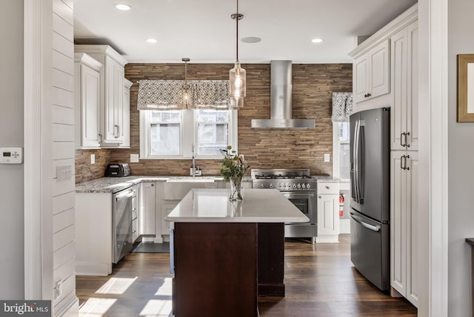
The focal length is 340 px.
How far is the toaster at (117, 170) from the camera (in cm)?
489.1
